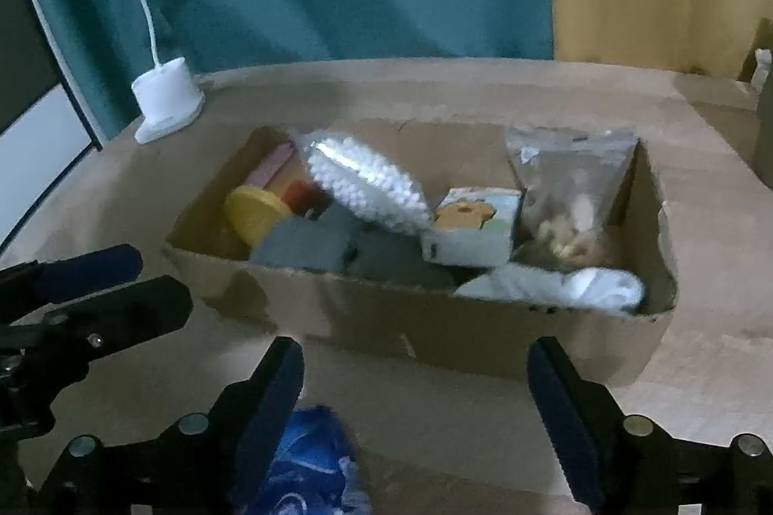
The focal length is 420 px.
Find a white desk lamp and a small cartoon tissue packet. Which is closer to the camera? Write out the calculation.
White desk lamp: pixel (168, 96), depth ≈ 47.1 cm
Small cartoon tissue packet: pixel (471, 233), depth ≈ 20.5 cm
Compare the depths: 20.5 < 47.1
Closer: small cartoon tissue packet
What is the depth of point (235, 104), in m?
0.49
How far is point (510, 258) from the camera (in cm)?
20.8
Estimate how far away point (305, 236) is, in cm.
20.7
